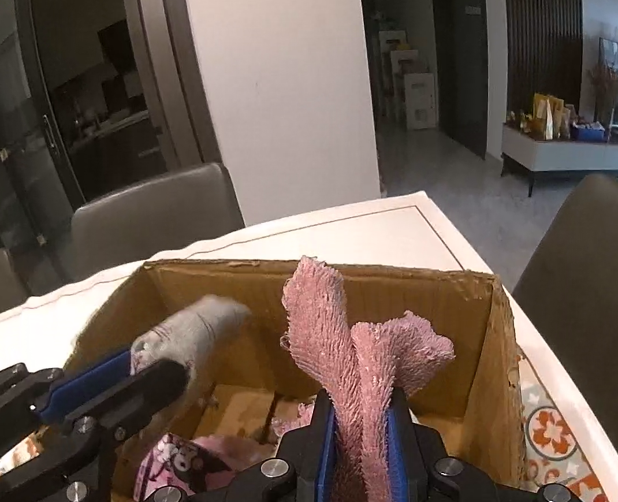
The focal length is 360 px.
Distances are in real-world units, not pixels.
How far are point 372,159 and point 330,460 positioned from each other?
1396mm

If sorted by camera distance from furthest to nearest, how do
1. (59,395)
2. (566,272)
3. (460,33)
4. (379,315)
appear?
(460,33) > (566,272) > (379,315) > (59,395)

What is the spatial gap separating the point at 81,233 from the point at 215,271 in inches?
21.68

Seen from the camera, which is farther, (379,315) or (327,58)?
(327,58)

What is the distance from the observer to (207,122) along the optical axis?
1.251 meters

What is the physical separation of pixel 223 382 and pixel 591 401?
1.236 ft

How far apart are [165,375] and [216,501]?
6.5cm

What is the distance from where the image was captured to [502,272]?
4.755ft

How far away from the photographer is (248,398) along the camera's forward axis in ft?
0.951

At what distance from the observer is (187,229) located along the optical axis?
1.944 ft

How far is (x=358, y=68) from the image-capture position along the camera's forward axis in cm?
118.6

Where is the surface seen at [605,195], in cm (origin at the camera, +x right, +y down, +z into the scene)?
(31.9, -7.7, 29.0)

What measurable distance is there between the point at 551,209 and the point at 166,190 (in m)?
2.098

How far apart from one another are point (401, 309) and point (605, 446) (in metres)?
0.217

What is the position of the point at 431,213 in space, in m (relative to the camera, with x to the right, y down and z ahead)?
(0.184, -0.060, 0.517)

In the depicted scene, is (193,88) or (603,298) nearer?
(603,298)

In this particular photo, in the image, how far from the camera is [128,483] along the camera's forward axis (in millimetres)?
166

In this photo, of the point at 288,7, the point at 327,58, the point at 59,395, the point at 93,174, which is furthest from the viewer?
the point at 93,174

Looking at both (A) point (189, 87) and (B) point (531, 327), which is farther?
(A) point (189, 87)

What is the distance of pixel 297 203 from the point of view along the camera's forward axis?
4.796 feet

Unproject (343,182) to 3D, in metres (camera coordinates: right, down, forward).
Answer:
(0.134, -0.281, 1.433)

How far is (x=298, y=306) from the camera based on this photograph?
0.374ft

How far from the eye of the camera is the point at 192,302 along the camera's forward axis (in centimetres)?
24.2
